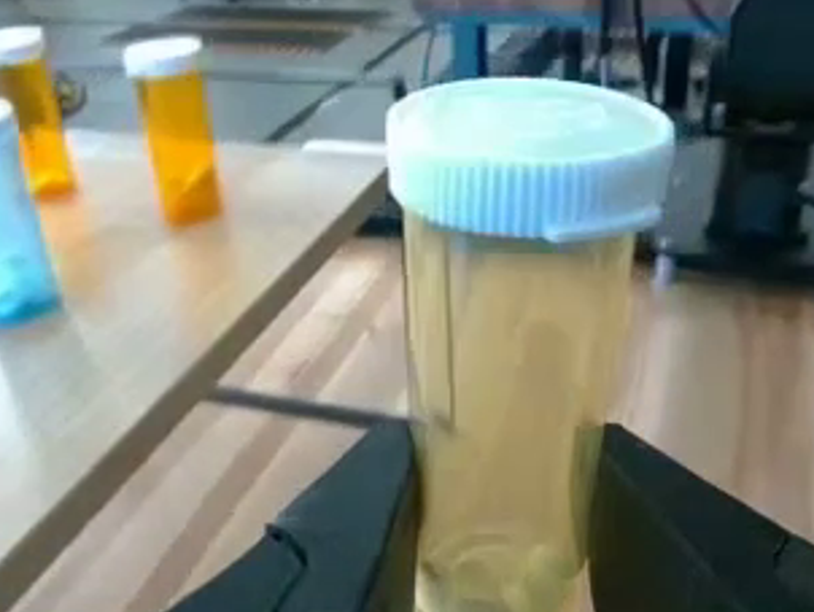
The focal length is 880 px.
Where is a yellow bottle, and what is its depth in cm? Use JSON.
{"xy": [6, 52], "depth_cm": 32.3}
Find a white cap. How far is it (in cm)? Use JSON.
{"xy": [526, 157], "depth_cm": 7.8}
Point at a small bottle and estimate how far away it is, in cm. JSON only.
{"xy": [163, 60], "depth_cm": 29.7}
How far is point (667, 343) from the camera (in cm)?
50.0
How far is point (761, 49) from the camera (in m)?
0.50
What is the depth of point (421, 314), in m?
0.09
